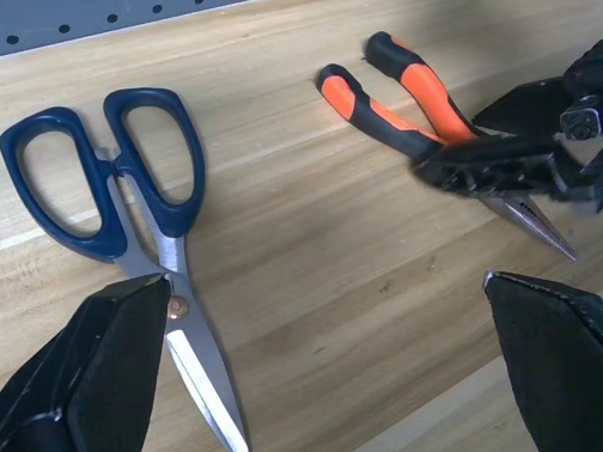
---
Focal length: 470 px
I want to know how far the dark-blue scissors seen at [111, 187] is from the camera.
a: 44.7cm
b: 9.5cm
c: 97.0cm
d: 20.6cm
d
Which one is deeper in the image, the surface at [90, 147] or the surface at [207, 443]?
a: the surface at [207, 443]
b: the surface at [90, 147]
b
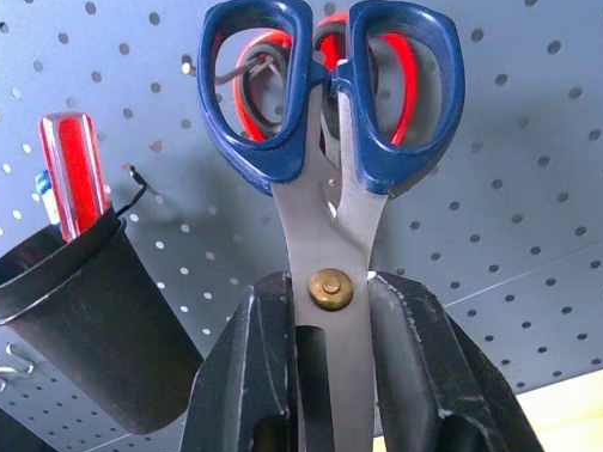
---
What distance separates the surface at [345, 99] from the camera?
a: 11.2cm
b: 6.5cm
a
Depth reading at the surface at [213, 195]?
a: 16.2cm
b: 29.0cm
b
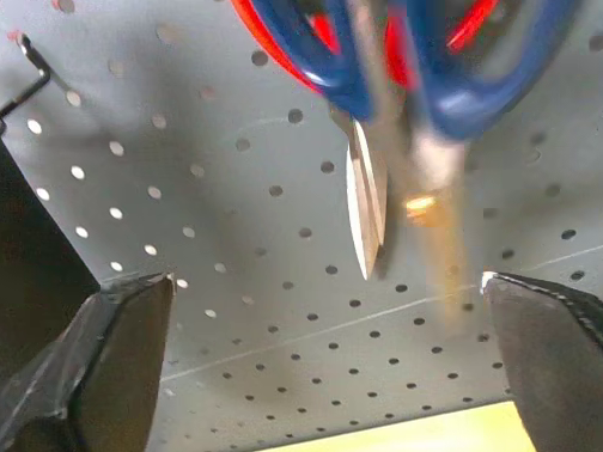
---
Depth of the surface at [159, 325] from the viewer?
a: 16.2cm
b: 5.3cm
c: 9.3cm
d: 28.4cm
c
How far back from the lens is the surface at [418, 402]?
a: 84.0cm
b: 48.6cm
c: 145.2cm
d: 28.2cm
d
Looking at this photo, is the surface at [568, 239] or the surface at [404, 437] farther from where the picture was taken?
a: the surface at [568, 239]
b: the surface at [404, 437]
b
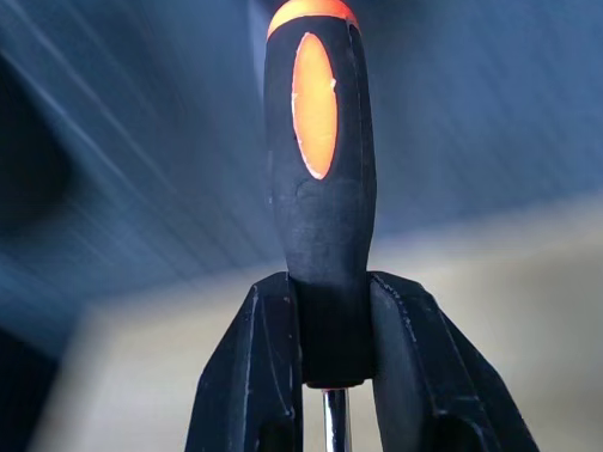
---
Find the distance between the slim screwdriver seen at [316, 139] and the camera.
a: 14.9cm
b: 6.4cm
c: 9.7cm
c
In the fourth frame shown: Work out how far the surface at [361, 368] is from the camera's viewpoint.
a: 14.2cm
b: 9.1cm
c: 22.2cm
b
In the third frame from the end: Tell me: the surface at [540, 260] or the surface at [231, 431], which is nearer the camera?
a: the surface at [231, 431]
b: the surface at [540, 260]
a
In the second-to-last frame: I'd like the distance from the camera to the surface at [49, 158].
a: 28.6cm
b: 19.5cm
b
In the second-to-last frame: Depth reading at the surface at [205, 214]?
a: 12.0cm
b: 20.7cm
b
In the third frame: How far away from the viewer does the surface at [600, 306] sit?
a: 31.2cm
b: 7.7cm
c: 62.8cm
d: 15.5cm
b
